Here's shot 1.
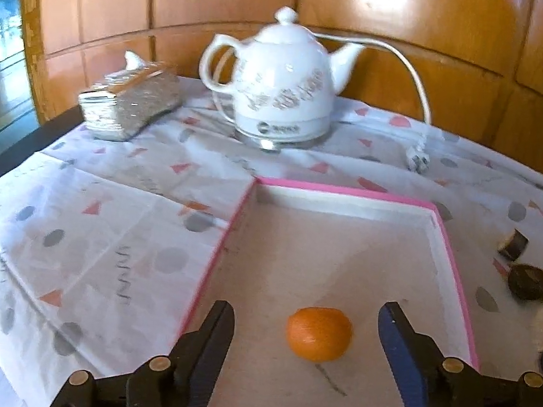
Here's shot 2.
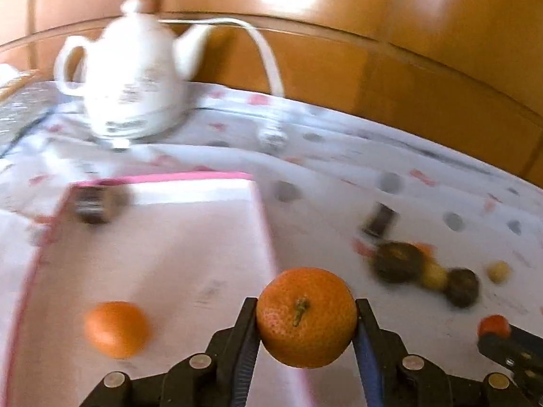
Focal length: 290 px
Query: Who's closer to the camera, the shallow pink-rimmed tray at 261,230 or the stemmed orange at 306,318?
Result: The stemmed orange
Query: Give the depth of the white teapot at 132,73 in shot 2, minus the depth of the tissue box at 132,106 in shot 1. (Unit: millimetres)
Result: -127 mm
